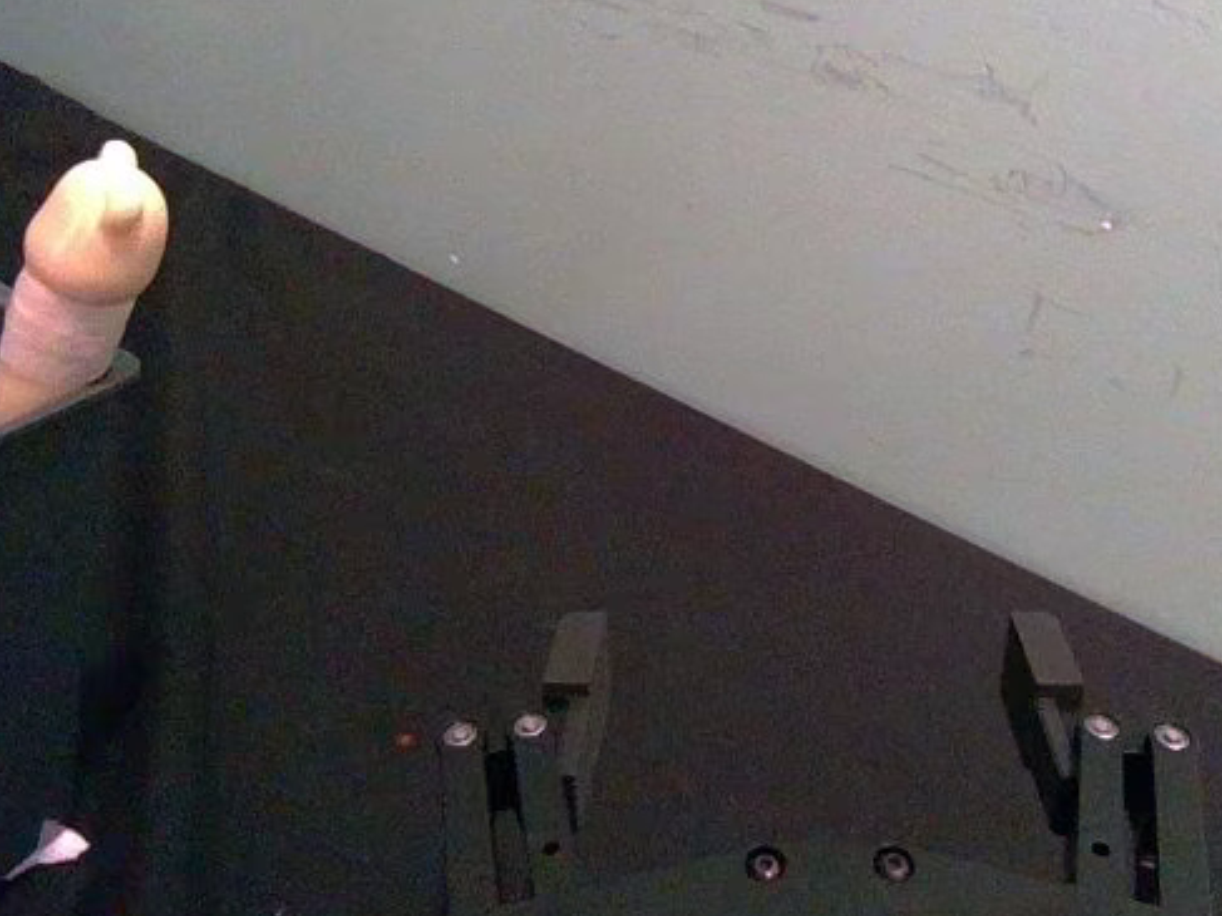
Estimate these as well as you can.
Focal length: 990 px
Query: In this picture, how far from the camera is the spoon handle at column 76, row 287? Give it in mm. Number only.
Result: 142
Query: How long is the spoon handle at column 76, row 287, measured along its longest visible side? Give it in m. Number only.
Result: 0.045
